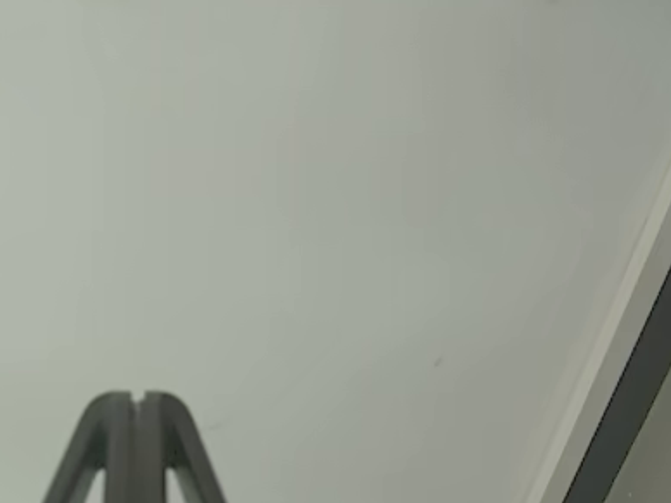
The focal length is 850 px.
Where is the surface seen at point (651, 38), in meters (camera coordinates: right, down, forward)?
(0.204, -0.139, 0.639)

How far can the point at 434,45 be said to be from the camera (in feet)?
1.96

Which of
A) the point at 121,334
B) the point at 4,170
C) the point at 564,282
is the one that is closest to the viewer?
the point at 4,170

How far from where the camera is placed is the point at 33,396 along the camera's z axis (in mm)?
625

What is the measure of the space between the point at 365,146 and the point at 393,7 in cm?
9.0

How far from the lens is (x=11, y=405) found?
624mm

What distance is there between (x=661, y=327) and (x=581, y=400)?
0.08 metres

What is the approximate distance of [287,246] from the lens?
0.63m

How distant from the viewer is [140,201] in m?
0.58

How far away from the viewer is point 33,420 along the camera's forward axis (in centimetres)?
63.4

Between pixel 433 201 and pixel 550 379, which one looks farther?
pixel 550 379

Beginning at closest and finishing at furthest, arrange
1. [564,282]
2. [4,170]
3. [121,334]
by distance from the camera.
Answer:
[4,170] → [121,334] → [564,282]

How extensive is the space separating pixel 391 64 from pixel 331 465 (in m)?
0.34

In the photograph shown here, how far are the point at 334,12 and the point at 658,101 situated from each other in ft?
0.80

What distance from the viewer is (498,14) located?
601 mm

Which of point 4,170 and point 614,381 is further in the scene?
point 614,381

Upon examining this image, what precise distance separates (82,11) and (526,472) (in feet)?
1.78

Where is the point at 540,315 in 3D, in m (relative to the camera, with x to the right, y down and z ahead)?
(0.158, 0.053, 0.716)

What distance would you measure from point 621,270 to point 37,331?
1.487 ft

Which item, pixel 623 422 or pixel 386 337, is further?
pixel 623 422

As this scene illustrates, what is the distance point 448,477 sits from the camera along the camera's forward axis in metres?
0.77

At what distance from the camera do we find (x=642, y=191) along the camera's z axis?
2.266 ft

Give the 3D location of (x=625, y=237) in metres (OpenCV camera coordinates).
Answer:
(0.213, -0.007, 0.705)
